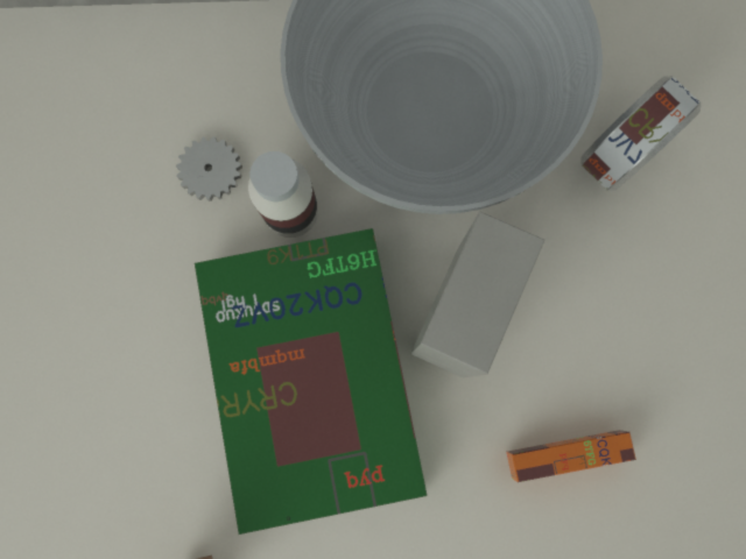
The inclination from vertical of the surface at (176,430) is 90 deg.
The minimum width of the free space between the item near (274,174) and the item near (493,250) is 4 inches.
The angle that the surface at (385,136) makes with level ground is 0 deg.
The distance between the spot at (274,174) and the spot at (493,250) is 6 inches.
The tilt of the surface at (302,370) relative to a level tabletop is 0 deg.
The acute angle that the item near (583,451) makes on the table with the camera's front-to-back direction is 81 deg.
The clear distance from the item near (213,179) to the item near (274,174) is 1 inch.
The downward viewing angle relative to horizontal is 81 deg.
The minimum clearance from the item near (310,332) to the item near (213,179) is 2 inches.
